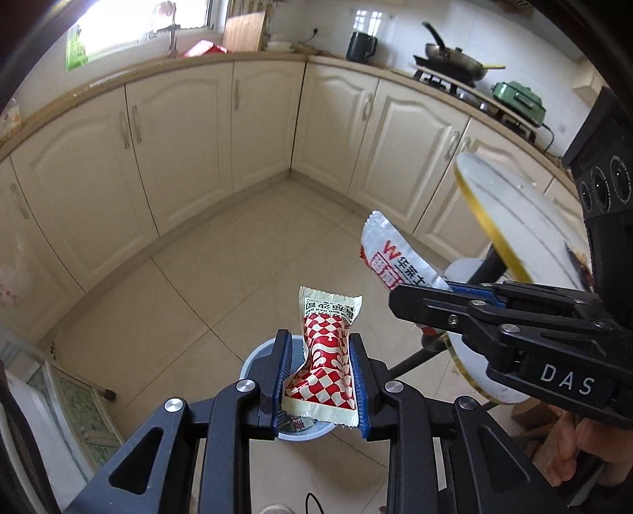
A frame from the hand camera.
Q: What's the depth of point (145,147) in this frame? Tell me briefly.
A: Estimated at 0.72 m.
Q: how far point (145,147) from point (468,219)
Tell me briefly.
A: Around 1.48 m, point to point.
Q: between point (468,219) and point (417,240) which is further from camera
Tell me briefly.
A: Point (417,240) is further.
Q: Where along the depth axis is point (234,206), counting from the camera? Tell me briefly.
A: The camera is 1.39 m from point (234,206).
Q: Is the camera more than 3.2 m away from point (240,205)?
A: no
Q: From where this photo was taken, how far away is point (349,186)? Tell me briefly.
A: I'd say 1.46 m.
